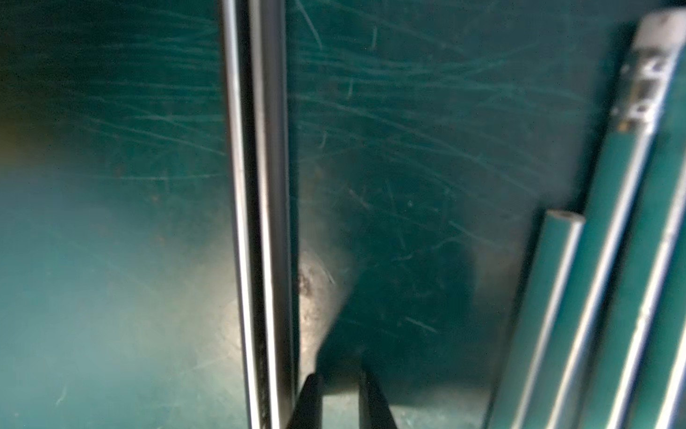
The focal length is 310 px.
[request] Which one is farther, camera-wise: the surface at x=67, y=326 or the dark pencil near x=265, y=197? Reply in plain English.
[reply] The surface at x=67, y=326 is deeper.
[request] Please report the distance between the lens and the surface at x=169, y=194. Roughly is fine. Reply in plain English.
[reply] 3 inches, roughly.
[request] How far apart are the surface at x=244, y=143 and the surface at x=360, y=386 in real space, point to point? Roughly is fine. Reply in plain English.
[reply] They're about 3 inches apart.
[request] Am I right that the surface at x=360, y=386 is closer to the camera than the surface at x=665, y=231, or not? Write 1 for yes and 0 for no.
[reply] 0
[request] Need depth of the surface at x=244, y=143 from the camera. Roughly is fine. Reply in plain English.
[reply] It's 3 inches away.
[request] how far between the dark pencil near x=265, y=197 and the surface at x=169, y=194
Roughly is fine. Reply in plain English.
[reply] 1 inch or so.
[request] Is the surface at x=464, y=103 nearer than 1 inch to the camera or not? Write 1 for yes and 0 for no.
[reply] 0
